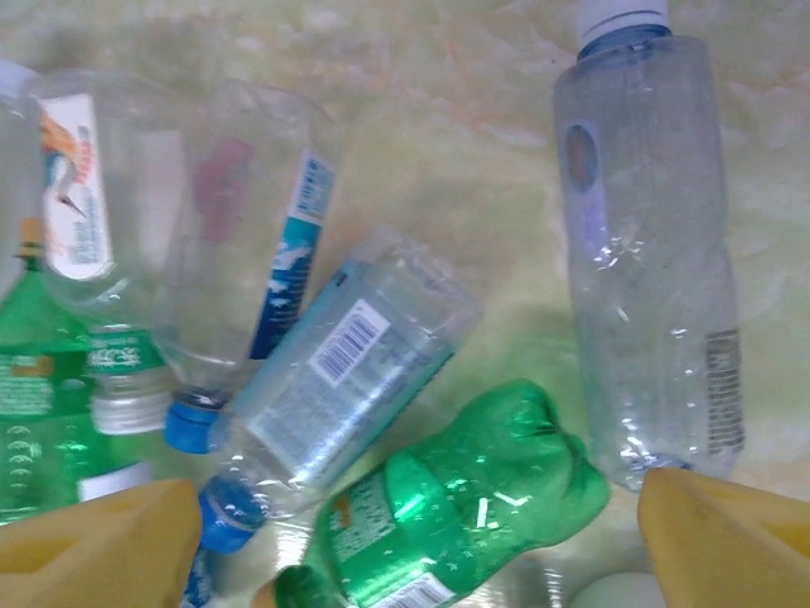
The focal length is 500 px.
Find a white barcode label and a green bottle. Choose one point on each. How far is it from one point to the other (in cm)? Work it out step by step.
White barcode label: pixel (361, 328), depth ≈ 18.3 cm
Green bottle: pixel (499, 487), depth ≈ 17.7 cm
Offset in the image plane ≈ 7.6 cm
Depth offset = 18.3 − 17.7 = 0.6 cm
Straight-line distance = √(offset in the image plane² + depth offset²) = √(7.6² + 0.6²) = 7.6 cm
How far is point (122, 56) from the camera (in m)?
0.274
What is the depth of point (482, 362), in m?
0.230
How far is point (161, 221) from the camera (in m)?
0.220
